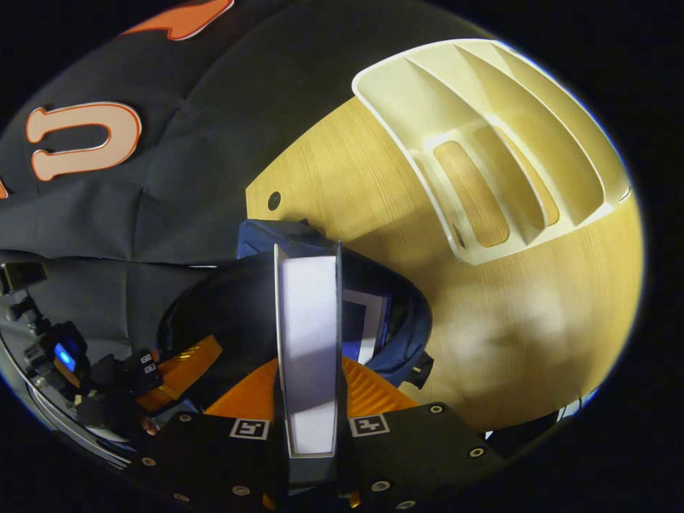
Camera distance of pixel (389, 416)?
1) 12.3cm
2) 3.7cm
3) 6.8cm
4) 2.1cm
3) 6.8cm
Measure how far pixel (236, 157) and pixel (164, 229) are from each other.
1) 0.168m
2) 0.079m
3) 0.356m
3) 0.356m
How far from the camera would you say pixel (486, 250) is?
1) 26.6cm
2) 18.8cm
1) 26.6cm
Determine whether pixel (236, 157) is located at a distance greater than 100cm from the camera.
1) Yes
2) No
2) No
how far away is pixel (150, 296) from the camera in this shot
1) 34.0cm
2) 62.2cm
2) 62.2cm
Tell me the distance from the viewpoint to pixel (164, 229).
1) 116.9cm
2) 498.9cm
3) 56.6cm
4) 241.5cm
3) 56.6cm
